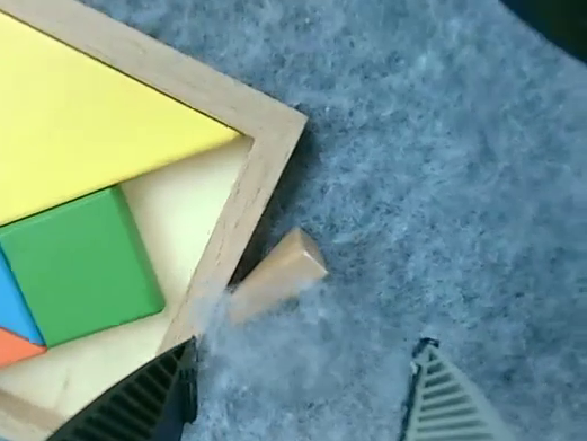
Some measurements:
1. Sorting detections by x descending, would the green square come before or after an object sitting exactly at the image centre?
[A] after
[B] before
A
2. Which half of the frame is the better place to drop a tool that must not touch the green square, right or left?
[A] left
[B] right
B
